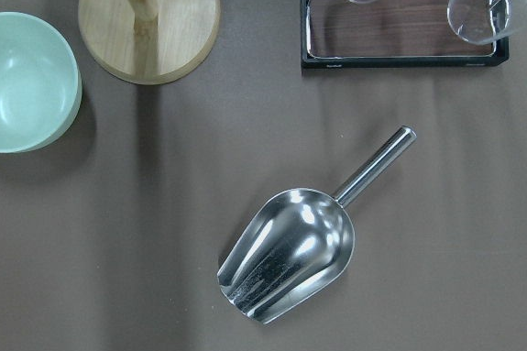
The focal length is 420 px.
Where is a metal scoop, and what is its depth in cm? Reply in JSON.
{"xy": [288, 256], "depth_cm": 41.8}
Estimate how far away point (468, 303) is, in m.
0.437
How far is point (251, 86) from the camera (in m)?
0.449
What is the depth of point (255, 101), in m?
0.448
